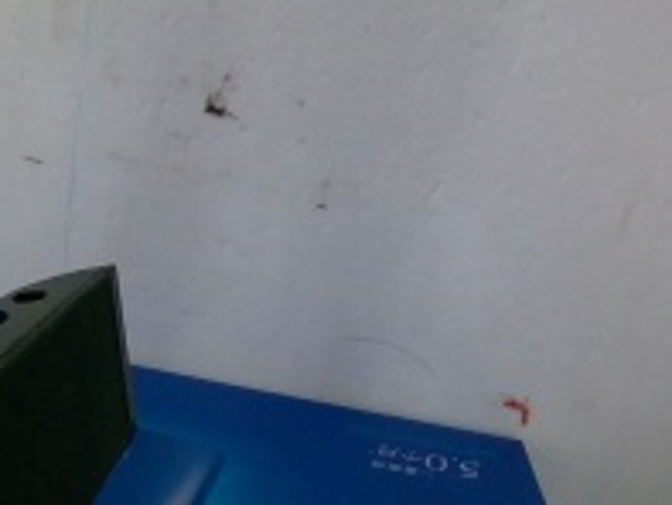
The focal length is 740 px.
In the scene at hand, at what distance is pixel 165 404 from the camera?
222 mm

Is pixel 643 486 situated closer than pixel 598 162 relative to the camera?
No

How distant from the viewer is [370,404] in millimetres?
242

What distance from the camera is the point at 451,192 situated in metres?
0.227

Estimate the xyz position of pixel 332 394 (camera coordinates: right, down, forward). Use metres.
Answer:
(-0.001, 0.046, 0.242)

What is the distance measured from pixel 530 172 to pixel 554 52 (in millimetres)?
36

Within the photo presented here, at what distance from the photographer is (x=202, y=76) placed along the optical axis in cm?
22.4

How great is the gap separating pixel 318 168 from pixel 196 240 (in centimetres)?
4.4

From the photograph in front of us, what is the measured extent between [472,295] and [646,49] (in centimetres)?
9.1

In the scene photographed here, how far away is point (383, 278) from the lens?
0.234m

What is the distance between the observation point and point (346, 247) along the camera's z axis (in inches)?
9.14

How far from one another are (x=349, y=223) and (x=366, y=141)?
0.084 ft

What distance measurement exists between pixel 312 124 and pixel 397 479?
0.349ft

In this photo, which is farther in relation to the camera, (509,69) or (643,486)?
(643,486)

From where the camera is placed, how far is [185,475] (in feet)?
0.610

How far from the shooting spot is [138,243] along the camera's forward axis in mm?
236

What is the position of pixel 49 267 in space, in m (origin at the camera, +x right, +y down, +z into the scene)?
(-0.089, 0.005, 0.239)

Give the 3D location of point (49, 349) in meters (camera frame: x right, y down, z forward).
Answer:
(-0.031, 0.011, 0.083)

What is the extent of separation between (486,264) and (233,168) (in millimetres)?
83

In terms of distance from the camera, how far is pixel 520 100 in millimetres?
220

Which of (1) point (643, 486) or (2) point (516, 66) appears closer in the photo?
(2) point (516, 66)
